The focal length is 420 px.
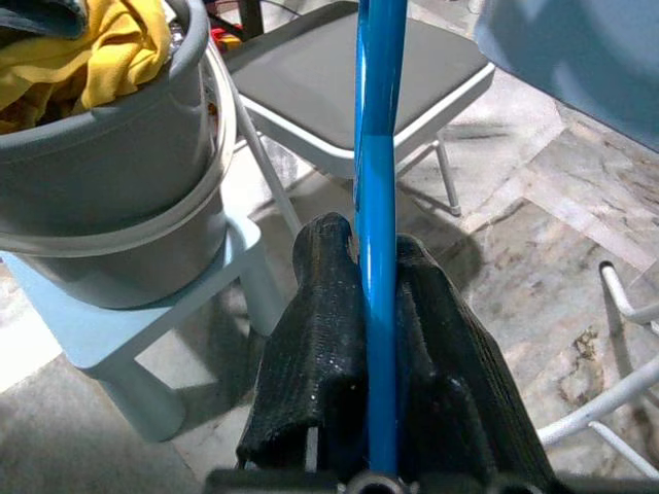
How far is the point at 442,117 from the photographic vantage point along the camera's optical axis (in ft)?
2.012

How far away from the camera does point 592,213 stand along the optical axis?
1.020 meters

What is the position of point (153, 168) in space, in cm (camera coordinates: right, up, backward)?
(-16.0, 6.9, -38.4)

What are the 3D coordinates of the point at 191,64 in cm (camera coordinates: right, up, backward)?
(-11.7, 15.3, -35.6)

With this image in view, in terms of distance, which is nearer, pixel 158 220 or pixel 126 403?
pixel 158 220

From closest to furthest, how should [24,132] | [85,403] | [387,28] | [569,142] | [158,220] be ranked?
[387,28] < [24,132] < [158,220] < [85,403] < [569,142]

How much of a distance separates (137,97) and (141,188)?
0.319ft

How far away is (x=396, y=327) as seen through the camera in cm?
6.6

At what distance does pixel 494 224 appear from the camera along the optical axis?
39.25 inches

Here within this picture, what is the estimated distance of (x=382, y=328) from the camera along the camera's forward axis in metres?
0.065

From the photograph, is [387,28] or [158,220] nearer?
[387,28]

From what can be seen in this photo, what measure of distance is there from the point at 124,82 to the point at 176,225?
16.1 centimetres

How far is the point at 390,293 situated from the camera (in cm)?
6.8

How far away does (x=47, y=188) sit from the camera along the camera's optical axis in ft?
1.070

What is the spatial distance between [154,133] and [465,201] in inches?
33.08

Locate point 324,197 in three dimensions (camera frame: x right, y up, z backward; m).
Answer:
(-0.009, 0.114, -1.034)

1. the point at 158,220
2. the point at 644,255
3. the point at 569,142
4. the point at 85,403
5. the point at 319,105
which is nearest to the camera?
the point at 158,220

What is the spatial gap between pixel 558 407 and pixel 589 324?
197 mm

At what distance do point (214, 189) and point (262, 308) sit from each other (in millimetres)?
339

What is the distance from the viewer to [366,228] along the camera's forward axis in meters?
0.072

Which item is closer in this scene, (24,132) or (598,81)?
(598,81)

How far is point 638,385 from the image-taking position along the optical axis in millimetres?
563

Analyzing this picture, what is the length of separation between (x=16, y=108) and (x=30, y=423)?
2.225 ft
